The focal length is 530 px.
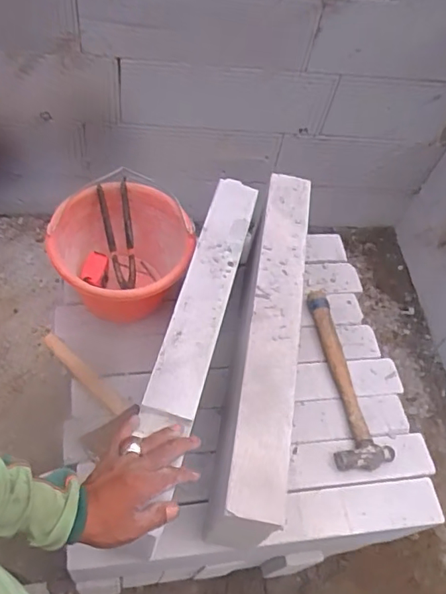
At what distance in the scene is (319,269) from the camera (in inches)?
42.49

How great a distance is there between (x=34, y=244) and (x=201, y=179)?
0.578m

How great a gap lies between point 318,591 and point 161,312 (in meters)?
0.803

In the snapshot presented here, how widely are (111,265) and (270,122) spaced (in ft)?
2.535

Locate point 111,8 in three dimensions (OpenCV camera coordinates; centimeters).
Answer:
(-26.3, -67.6, 125.2)

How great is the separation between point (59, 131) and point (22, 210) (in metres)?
0.344

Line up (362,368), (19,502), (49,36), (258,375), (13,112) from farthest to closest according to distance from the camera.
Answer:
1. (13,112)
2. (49,36)
3. (362,368)
4. (258,375)
5. (19,502)

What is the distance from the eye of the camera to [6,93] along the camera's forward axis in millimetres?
1421

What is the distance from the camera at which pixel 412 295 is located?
1.725m

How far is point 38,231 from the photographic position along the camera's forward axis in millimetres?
1706

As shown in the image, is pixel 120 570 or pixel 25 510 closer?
pixel 25 510

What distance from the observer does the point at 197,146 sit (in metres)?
1.548

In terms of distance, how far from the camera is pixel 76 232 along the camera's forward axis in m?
0.919

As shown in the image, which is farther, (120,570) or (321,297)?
(321,297)

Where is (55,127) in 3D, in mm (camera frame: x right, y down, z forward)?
(-479, -484, 1501)

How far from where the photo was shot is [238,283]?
40.79 inches

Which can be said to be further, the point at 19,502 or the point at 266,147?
the point at 266,147

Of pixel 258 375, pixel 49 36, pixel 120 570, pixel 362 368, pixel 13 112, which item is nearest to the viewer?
pixel 258 375

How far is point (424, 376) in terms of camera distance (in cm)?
161.2

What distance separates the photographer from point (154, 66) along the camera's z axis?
137.4cm

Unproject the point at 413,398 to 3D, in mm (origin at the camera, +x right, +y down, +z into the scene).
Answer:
(566, 304, 1594)

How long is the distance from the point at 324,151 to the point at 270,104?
0.238 meters

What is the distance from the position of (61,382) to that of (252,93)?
0.953 metres
